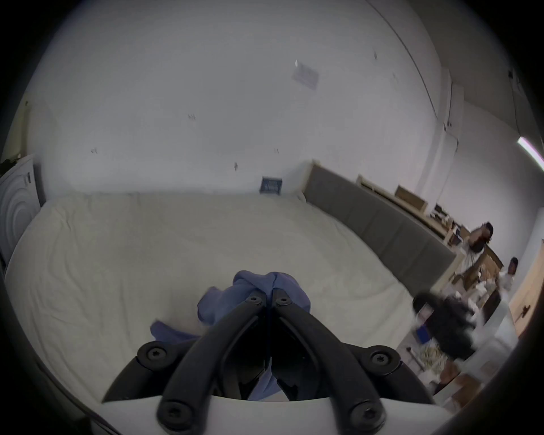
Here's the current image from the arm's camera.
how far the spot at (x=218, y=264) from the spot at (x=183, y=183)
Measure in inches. Looks like 27.2 inches.
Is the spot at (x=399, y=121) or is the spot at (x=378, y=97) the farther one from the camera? The spot at (x=399, y=121) is the farther one.
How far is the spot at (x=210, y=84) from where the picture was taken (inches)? Estimated at 26.6 inches.
